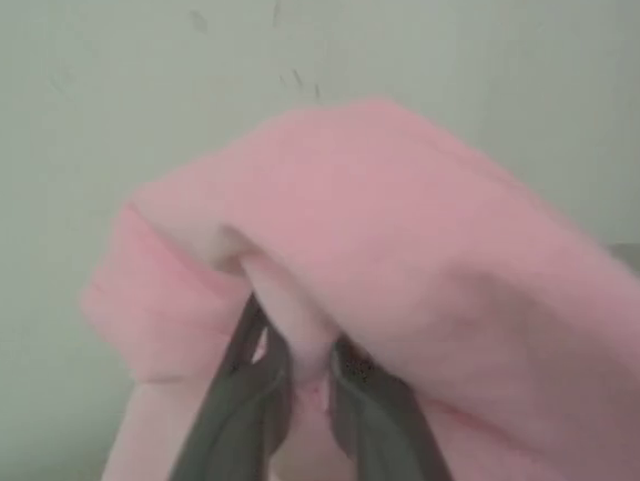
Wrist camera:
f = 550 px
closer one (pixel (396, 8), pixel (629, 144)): Pixel (396, 8)
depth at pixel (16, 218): 15.0 inches
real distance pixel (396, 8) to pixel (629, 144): 16.9 inches
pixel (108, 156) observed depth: 15.4 inches
